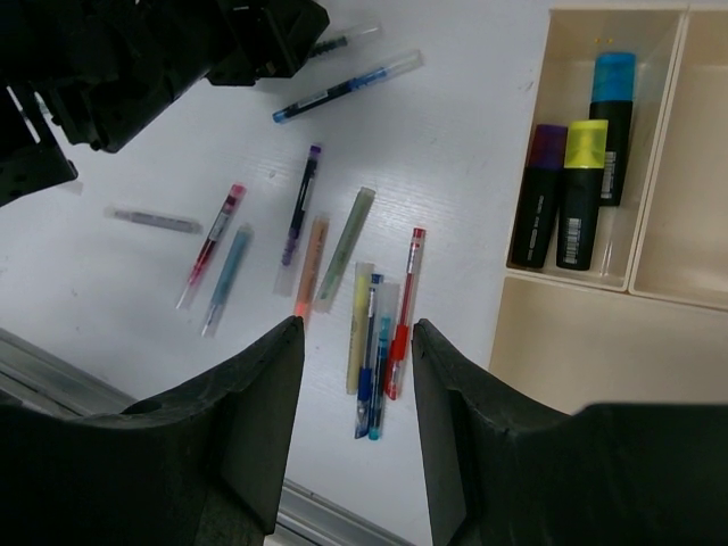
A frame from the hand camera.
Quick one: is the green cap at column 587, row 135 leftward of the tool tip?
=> No
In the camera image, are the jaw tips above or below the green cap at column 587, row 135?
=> Below
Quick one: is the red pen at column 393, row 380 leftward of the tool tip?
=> No
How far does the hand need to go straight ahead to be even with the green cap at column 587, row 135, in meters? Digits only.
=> 0.186
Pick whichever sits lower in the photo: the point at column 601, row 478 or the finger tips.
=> The point at column 601, row 478
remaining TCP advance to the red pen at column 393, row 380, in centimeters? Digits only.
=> 9.5
